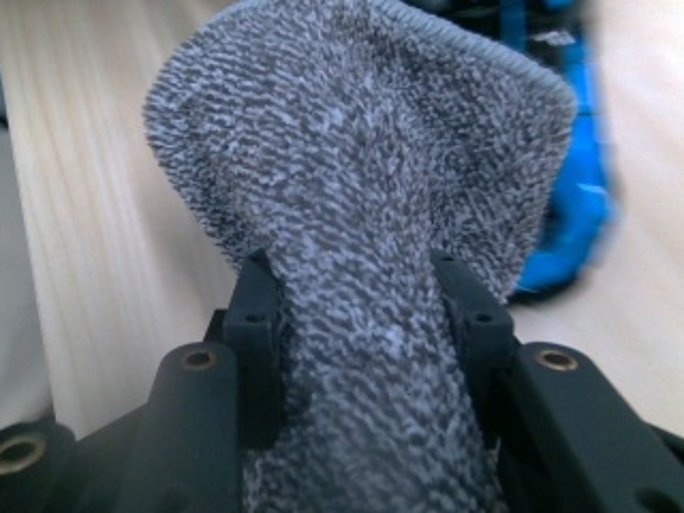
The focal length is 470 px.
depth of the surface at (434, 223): 0.09 m.
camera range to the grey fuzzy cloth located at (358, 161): 0.08 m.
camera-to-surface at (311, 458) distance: 0.07 m.
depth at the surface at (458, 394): 0.07 m.
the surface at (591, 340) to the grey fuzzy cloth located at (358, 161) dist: 0.11 m.
